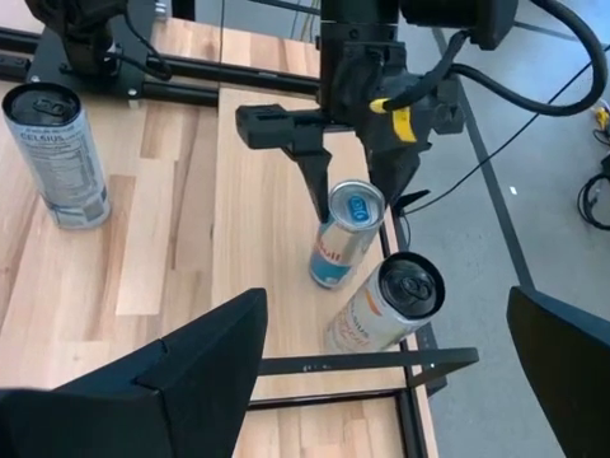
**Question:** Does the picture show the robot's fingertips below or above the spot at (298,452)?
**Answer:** The robot's fingertips appear above the spot at (298,452) in the picture.

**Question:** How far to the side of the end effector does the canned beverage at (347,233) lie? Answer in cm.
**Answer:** It comes to 1.7 cm to the left.

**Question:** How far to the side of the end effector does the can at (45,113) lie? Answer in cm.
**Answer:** It comes to 26.6 cm to the left.

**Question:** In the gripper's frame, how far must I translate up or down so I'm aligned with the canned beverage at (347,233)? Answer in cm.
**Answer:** The gripper should go 7.3 cm down.

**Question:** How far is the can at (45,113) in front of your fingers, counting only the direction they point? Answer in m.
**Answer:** About 0.253 m.

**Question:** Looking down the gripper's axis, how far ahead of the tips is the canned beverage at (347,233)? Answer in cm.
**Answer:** About 24.1 cm along the axis.

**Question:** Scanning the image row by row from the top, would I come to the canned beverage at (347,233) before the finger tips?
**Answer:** Yes.

